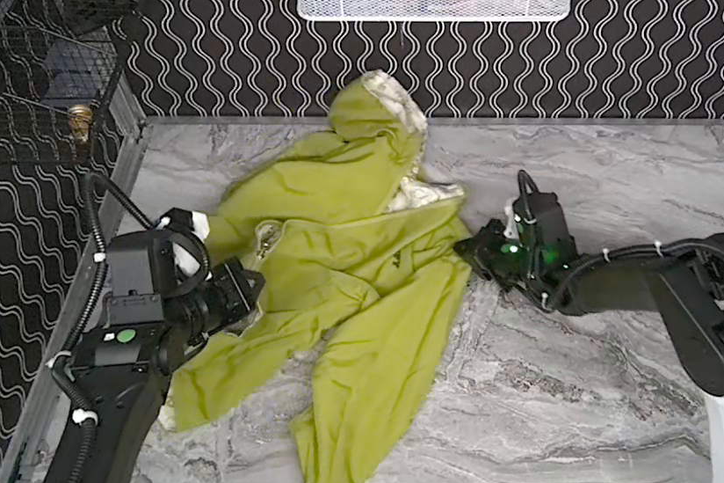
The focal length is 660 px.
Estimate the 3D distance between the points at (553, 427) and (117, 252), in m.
0.590
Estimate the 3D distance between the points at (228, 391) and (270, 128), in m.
0.507
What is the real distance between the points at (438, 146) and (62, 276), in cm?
65.4
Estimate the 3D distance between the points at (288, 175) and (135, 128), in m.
0.385
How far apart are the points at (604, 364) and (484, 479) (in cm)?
23.6
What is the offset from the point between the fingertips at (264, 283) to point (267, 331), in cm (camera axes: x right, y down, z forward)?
-1.7, 8.0, 9.4
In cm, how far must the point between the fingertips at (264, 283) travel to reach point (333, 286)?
13.5
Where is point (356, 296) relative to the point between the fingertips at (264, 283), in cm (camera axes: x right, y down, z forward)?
10.6, 3.4, 11.0
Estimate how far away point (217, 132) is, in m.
1.208
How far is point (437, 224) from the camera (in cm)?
101.1
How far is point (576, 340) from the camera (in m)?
0.952
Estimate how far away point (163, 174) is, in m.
1.145
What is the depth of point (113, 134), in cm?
122.5
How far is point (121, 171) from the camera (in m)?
1.214
